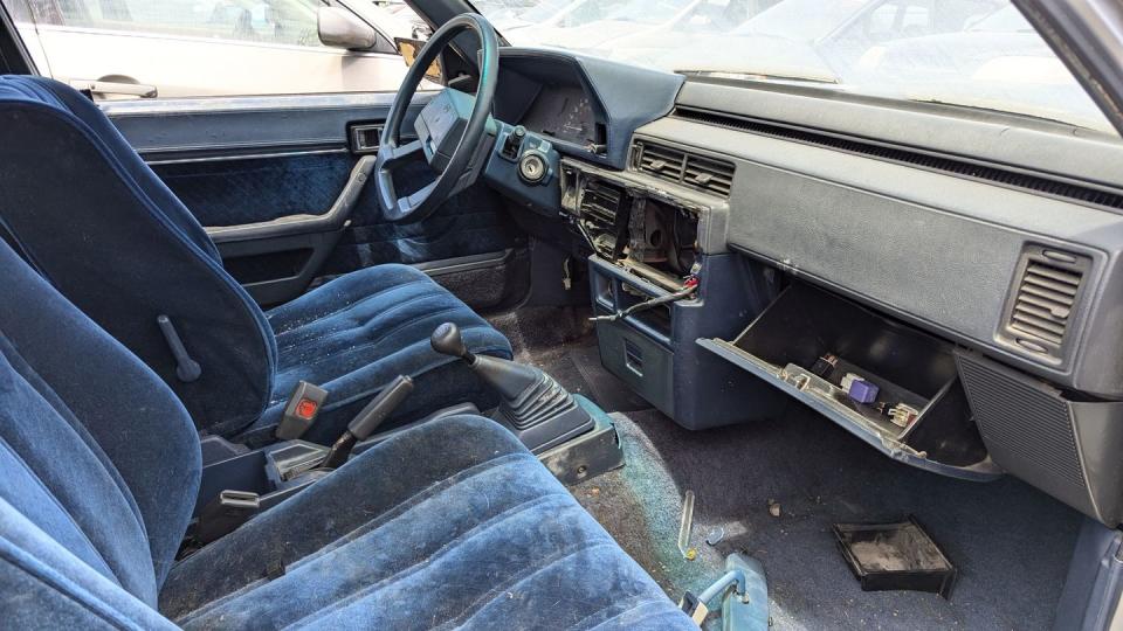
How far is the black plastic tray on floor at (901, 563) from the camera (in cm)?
171.3
